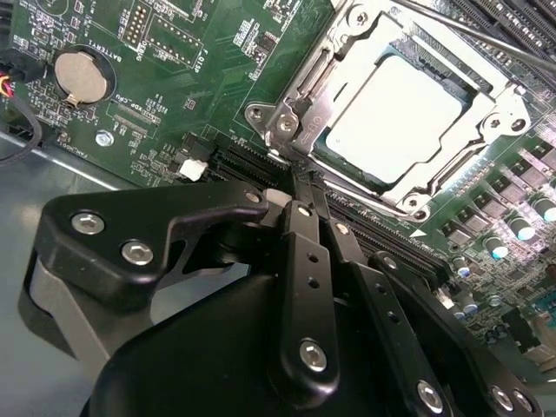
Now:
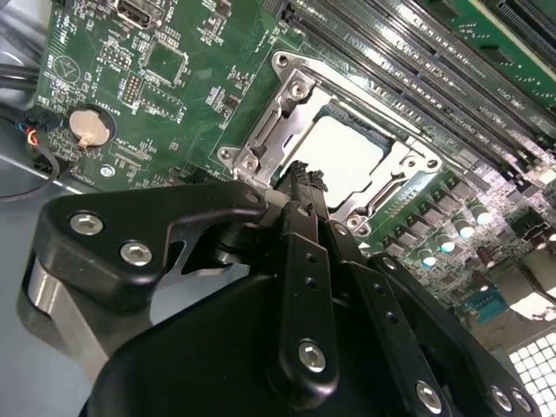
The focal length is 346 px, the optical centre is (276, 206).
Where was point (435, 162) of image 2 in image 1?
[523, 122]
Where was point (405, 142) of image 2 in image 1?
[489, 95]
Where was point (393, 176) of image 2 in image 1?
[468, 142]
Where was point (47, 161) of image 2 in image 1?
[27, 123]
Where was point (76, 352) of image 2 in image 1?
on the gripper
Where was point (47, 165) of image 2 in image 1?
[27, 129]
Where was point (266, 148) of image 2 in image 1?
[311, 102]
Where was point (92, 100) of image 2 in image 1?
[84, 40]
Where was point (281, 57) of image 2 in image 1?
out of view
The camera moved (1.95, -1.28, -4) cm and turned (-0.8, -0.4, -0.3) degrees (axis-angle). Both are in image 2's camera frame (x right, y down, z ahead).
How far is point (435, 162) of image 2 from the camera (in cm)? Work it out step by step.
In image 1: (523, 122)
Lens distortion: small
Corrected for the turn = (523, 122) rotated by (0.8, 0.4, 0.3) degrees = (528, 118)
Shift in x = 528 - 435 = 93 px
Pixels from centre = 528 - 276 = 252 px
Depth = (focal length * move right - pixels from centre * move ahead) / shift = (346 * 1.95 - 252 * (-4)) / 93 = (674.7 - (-1008)) / 93 = 1682.7 / 93 = 18.1 cm
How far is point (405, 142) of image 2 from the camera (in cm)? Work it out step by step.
In image 1: (489, 95)
Lens distortion: small
Corrected for the turn = (489, 95) rotated by (0.8, 0.4, 0.3) degrees = (494, 90)
Shift in x = 494 - 405 = 89 px
Pixels from centre = 494 - 276 = 218 px
Depth = (focal length * move right - pixels from centre * move ahead) / shift = (346 * 1.95 - 218 * (-4)) / 89 = (674.7 - (-872)) / 89 = 1546.7 / 89 = 17.4 cm
